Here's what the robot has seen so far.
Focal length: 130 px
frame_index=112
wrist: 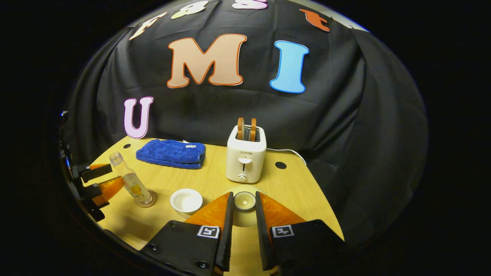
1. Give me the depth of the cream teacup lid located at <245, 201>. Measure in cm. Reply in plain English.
The camera is separated from the cream teacup lid located at <245, 201> by 13cm.
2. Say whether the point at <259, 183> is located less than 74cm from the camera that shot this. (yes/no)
yes
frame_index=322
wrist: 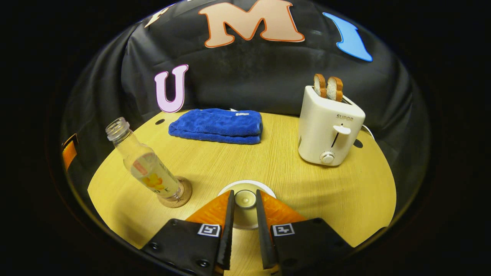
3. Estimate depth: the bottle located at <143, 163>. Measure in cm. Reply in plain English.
Along the camera's viewing axis, the bottle located at <143, 163> is 13cm out.
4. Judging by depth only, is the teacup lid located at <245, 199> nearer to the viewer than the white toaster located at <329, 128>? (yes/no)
yes
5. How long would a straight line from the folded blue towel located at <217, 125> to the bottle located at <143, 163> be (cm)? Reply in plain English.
The actual distance between the folded blue towel located at <217, 125> and the bottle located at <143, 163> is close to 27cm.
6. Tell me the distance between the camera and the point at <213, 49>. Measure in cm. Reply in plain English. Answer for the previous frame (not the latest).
Along the camera's viewing axis, the point at <213, 49> is 40cm out.
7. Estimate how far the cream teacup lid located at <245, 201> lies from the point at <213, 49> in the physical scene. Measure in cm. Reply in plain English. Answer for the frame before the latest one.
A straight line from the point at <213, 49> to the cream teacup lid located at <245, 201> would be 61cm long.
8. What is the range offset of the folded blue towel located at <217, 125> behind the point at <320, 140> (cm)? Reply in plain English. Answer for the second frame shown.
Compared with the point at <320, 140>, the folded blue towel located at <217, 125> is farther from the lens by 16cm.
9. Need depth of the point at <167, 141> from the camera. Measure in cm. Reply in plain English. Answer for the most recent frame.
Measured from the camera, the point at <167, 141> is 38cm away.
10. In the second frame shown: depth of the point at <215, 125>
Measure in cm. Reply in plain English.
The image puts the point at <215, 125> at a depth of 37cm.
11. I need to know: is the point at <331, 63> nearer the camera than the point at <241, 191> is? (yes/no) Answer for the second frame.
no
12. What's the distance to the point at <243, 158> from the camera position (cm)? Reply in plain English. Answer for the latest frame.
The point at <243, 158> has a depth from the camera of 30cm.
